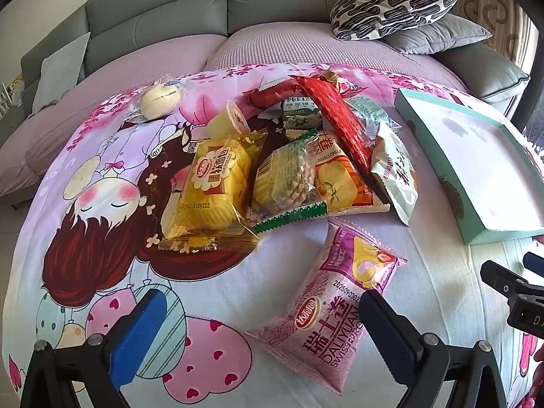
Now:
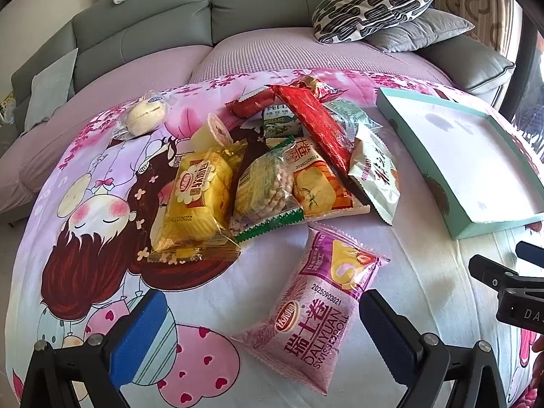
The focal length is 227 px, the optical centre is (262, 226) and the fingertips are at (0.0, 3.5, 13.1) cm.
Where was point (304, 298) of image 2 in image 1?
[325, 294]
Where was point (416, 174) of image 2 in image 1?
[432, 177]
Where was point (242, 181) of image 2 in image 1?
[261, 171]
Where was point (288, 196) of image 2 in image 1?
[312, 189]
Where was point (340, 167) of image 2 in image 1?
[362, 164]
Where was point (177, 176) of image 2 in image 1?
[194, 161]
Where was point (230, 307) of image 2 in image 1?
[244, 300]
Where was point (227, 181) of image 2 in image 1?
[246, 170]
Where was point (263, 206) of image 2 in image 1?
[284, 198]
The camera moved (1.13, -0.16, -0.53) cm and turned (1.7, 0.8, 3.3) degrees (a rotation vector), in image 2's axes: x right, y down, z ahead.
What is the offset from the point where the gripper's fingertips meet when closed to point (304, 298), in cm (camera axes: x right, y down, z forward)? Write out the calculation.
Same point in image 1: (325, 294)
Lens distortion: too large to triangulate
Depth by eye ≈ 11.7 cm
Right of the camera ≈ 2.3 cm
Down from the camera ≈ 3.9 cm
Offset = (right, down, depth) - fingertips = (2.3, 3.9, 11.7) - (0.0, 3.5, 13.1) = (2.3, 0.4, -1.4) cm
Between the fingers? maybe
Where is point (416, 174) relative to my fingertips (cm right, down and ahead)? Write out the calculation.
Same point in image 1: (432, 177)
Lens distortion: too large to triangulate
Depth by eye ≈ 19.6 cm
Right of the camera ≈ 16.4 cm
Down from the camera ≈ -5.5 cm
Offset = (right, down, depth) - fingertips = (16.4, -5.5, 19.6) - (0.0, 3.5, 13.1) = (16.4, -9.0, 6.5) cm
Between the fingers? no
